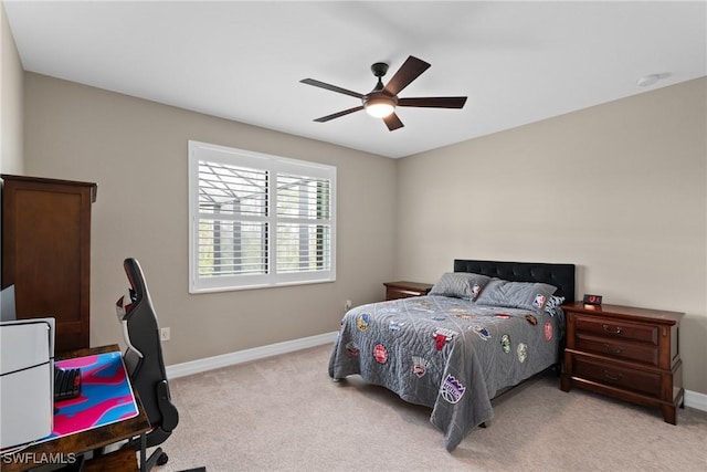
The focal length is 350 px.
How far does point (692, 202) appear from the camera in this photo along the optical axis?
2.82 m

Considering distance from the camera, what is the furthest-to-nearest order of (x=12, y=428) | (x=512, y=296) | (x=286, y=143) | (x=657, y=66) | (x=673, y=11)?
(x=286, y=143) → (x=512, y=296) → (x=657, y=66) → (x=673, y=11) → (x=12, y=428)

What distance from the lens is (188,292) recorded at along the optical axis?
3410 mm

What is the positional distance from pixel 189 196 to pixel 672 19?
384cm

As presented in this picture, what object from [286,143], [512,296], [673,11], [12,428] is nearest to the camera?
[12,428]

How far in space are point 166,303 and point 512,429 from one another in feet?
10.1

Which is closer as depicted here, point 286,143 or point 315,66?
point 315,66

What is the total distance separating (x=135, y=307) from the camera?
161 cm

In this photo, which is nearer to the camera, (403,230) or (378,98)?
(378,98)

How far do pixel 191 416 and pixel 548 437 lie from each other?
2.51 meters

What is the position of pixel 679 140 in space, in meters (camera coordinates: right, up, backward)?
(2.70, 0.79, -2.88)

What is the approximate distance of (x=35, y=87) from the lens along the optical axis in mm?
2691

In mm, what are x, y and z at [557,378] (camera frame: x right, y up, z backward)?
(1941, -1357, -3307)

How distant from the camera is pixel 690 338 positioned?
110 inches

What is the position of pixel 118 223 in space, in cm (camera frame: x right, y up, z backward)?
(-206, 11, -304)

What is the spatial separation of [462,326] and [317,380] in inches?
58.3

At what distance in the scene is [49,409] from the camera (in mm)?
984

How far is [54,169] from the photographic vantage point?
2770mm

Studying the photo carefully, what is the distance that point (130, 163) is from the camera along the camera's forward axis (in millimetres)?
3113

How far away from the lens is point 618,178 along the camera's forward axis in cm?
320

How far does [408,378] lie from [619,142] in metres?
2.87

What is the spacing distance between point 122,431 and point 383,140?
13.0 feet

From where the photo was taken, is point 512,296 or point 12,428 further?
point 512,296
